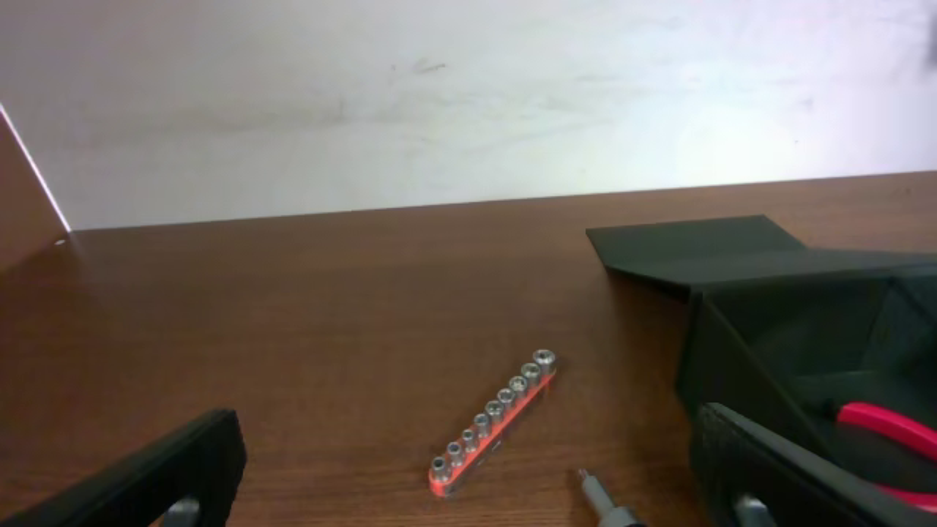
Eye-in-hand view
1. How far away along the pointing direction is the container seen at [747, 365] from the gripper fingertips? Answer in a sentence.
The approach depth from the fingertips to the container seen at [747, 365] is about 12.2 centimetres.
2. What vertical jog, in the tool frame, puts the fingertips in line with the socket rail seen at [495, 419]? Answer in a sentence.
For the arm to point straight at the socket rail seen at [495, 419], its up/down shift in the end effector's frame is 14.3 centimetres down.
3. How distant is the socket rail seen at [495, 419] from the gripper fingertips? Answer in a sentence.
The socket rail seen at [495, 419] sits 20.9 centimetres from the gripper's fingertips.
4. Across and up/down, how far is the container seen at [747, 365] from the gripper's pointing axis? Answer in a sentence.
The in-plane displacement from the gripper axis to the container seen at [747, 365] amounts to 14.2 centimetres to the right and 7.9 centimetres down.
